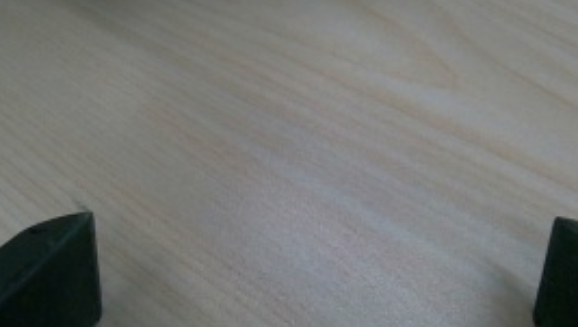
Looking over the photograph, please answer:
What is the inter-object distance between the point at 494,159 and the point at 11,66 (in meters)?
0.13

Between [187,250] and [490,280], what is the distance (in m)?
0.07

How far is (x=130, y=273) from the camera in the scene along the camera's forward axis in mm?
100

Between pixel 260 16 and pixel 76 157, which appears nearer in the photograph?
pixel 76 157

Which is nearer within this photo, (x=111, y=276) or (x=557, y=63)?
(x=111, y=276)

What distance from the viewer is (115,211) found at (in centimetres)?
10.8

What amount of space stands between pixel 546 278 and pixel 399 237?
0.104ft

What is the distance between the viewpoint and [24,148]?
0.12 meters

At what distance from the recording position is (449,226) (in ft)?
0.36

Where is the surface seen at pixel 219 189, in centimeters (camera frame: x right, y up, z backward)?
(-1.7, -0.6, -11.2)

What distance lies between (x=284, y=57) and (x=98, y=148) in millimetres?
56

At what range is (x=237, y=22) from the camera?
140 millimetres

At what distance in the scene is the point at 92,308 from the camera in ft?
0.27

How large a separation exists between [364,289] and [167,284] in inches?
1.67

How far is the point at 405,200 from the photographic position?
0.367 feet

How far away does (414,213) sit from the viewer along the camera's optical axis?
110 millimetres

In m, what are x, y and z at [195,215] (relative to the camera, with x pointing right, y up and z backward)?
(-0.022, -0.012, -0.108)

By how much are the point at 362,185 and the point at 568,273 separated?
1.87 inches

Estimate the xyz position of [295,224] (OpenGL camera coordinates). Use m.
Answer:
(0.001, -0.014, -0.108)

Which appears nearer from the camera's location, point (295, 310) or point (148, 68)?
point (295, 310)

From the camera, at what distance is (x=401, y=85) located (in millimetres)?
130
